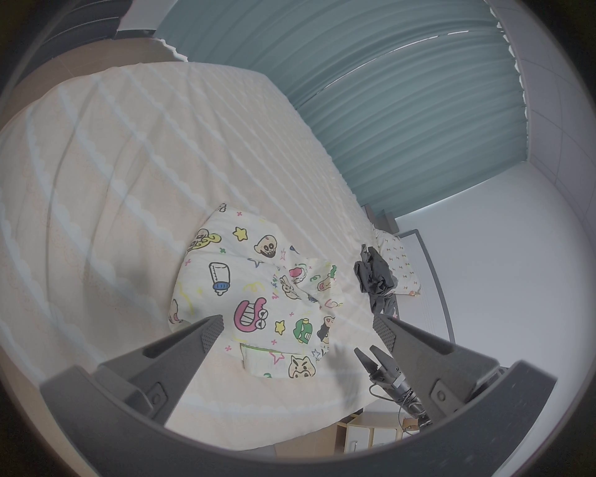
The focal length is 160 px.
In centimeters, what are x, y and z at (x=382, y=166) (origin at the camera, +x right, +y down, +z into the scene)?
(86.2, -72.3, 142.0)

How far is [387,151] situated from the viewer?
4.241 feet

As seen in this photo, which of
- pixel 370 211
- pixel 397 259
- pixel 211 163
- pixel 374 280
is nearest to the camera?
pixel 211 163

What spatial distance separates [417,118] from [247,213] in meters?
1.69

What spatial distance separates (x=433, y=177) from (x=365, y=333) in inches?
70.82

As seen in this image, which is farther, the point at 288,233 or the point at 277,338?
the point at 288,233

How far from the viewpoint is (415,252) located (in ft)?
4.72

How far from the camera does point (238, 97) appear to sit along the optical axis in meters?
0.42

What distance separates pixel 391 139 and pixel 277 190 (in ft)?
4.74

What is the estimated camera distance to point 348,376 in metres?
0.36

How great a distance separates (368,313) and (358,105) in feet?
4.89

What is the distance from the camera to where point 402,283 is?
1.18 m

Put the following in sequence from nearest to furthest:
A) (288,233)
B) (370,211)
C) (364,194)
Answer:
(288,233) → (364,194) → (370,211)

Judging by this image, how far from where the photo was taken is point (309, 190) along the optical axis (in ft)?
1.88

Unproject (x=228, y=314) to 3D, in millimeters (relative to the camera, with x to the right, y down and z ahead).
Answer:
(-74, 81, 155)

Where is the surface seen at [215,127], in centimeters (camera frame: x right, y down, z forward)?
(-18.3, -25.0, 29.2)

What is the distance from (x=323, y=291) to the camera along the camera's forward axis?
0.935ft

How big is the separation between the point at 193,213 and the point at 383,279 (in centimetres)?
80.0

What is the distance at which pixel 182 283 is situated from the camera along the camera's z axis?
130 mm

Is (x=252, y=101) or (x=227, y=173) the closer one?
(x=227, y=173)

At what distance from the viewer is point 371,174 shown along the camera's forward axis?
59.36 inches

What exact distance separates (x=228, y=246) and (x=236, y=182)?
0.17m
